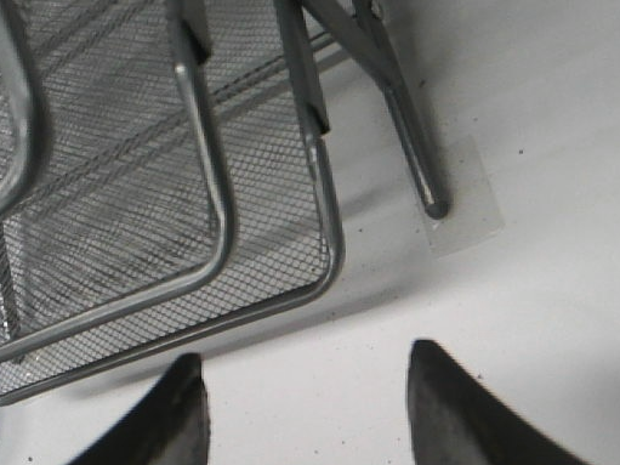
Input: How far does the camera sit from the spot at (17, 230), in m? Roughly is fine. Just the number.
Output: 0.37
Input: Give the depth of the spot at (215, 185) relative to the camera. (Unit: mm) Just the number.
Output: 154
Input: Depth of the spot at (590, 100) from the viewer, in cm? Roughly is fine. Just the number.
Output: 22
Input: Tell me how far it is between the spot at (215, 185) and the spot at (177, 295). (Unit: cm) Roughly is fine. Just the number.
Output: 4
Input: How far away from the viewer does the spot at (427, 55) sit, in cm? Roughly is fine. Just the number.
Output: 26
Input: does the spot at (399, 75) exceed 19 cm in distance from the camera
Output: Yes
